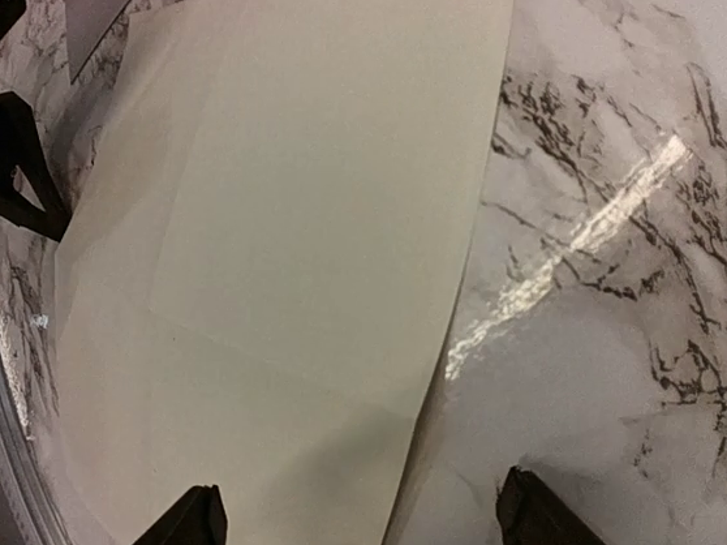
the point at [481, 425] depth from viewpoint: 10 cm
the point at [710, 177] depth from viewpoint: 8 cm
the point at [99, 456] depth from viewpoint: 18 cm
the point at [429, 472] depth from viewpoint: 11 cm
